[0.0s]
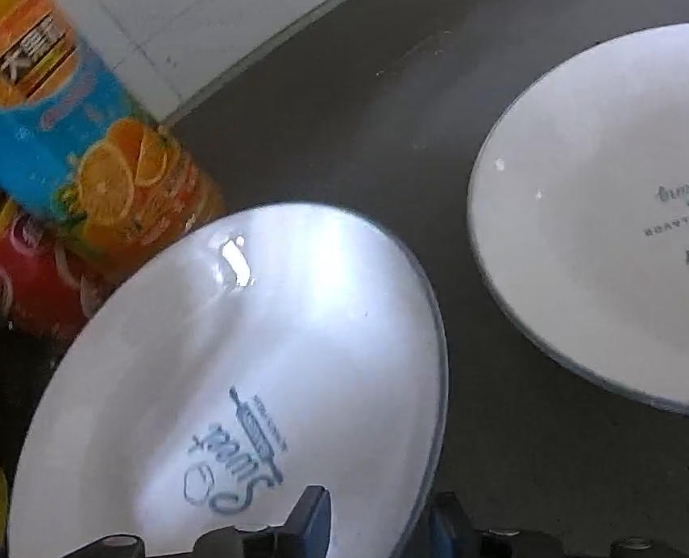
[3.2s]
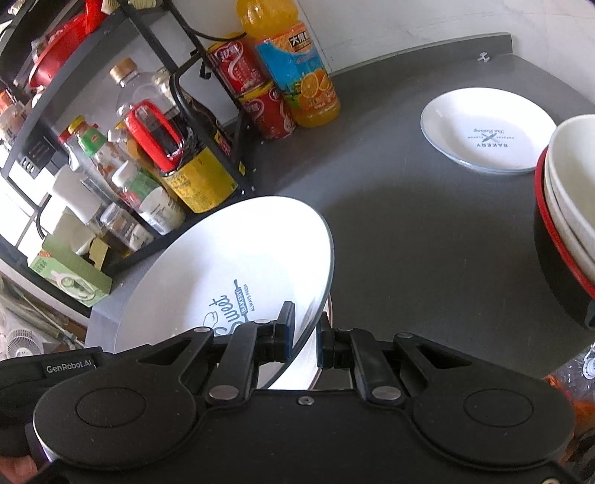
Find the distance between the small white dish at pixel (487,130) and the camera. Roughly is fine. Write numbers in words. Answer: two hundred fifty-eight millimetres
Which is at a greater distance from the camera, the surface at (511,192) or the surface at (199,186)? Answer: the surface at (199,186)
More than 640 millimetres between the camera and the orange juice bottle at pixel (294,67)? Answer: no
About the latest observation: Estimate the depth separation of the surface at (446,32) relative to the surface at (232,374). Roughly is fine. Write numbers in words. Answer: two hundred eighty-four millimetres
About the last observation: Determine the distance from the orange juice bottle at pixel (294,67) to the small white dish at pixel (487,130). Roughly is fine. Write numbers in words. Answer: two hundred sixty-five millimetres
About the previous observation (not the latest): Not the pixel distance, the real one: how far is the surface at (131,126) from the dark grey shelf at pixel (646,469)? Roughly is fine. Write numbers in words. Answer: two hundred fifty-three millimetres
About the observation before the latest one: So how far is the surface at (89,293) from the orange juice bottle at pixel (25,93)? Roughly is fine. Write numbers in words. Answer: one hundred twenty-six millimetres
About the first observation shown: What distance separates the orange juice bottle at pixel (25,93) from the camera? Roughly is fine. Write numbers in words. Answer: two hundred twenty millimetres
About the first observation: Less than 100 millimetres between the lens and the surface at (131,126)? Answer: no
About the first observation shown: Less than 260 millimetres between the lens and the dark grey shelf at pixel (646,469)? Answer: yes
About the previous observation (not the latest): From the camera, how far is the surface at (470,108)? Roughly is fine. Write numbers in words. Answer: two hundred eighty millimetres
